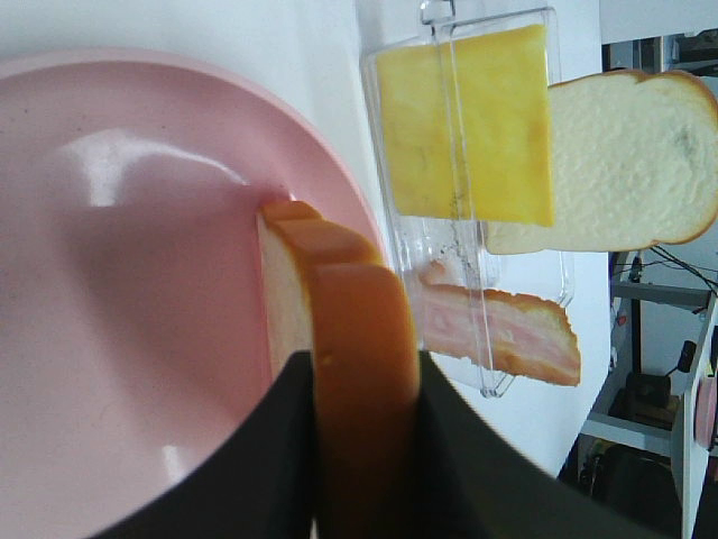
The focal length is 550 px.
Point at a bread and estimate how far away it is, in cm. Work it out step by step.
Location: (634, 134)
Endpoints: (599, 76), (603, 251)
Apparent span = sqrt((603 - 599)**2 + (251 - 76)**2) = 175 px
Actual span ~ 10.0 cm
Distance = focal length * actual span / apparent span = 550 * 10.0 / 175 = 31.4 cm
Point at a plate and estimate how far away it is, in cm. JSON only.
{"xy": [143, 157], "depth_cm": 17.1}
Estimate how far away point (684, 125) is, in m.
0.292
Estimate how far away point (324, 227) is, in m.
0.144
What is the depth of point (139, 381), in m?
0.177
